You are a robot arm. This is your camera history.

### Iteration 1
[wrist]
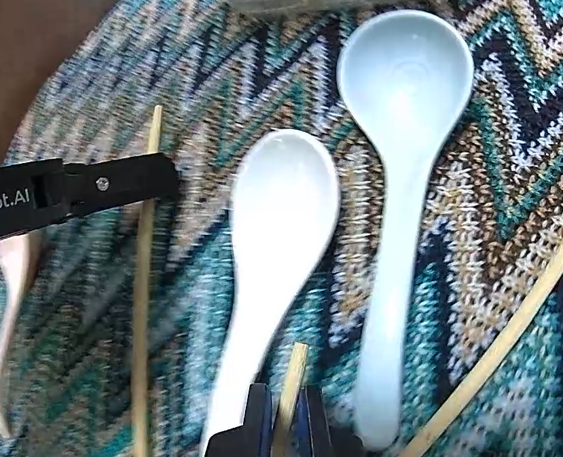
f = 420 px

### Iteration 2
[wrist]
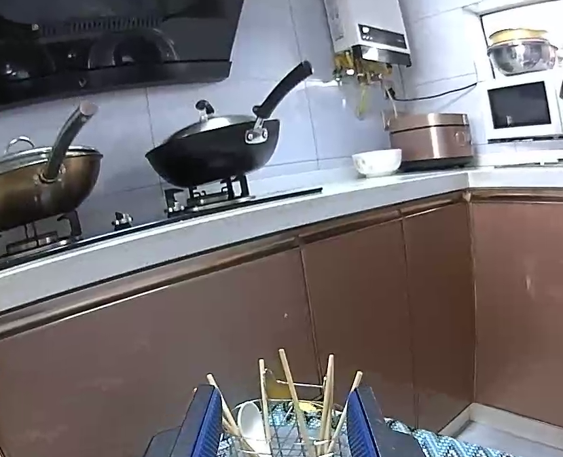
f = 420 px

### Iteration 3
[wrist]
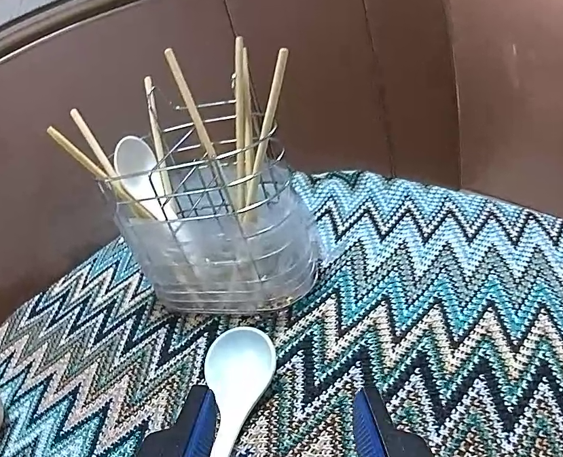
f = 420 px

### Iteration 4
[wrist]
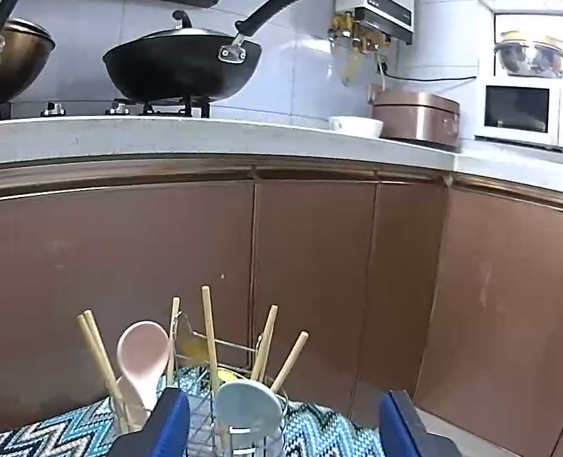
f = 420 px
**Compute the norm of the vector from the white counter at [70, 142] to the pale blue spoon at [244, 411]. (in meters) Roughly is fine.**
0.33

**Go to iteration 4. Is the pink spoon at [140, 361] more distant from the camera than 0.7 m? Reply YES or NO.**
NO

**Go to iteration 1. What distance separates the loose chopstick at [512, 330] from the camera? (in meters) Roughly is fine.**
0.11

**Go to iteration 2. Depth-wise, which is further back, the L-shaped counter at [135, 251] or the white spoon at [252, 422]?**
L-shaped counter

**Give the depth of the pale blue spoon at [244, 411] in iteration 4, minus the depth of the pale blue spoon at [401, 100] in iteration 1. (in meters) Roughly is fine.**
0.13

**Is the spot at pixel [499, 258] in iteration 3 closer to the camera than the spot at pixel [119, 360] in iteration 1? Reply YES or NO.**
NO

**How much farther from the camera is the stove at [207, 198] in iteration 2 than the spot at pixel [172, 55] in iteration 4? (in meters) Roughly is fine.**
0.27

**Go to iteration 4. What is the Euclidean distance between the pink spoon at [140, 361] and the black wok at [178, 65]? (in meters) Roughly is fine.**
0.56

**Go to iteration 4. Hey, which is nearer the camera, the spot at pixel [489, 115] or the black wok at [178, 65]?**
black wok at [178, 65]

